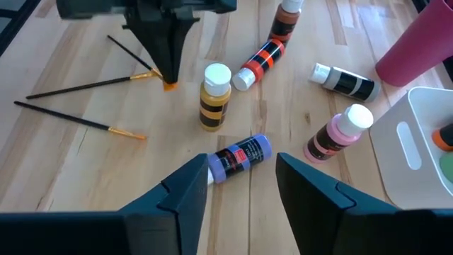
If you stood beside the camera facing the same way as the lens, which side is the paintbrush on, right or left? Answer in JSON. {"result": "left"}
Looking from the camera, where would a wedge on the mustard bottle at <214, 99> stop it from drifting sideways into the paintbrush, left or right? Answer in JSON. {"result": "left"}
